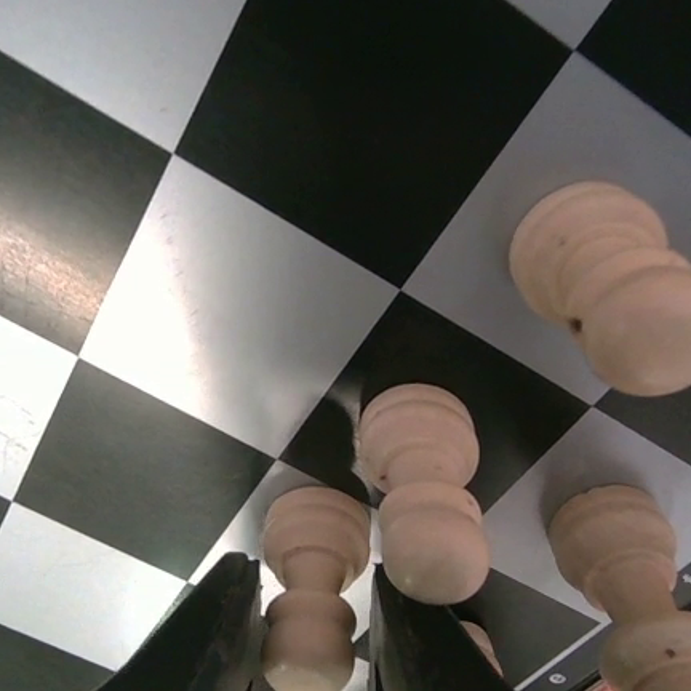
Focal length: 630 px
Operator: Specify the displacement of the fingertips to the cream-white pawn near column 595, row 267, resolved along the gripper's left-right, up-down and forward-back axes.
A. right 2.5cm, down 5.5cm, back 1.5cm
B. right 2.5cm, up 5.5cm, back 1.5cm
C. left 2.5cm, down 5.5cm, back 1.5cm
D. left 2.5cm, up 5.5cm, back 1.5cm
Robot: B.
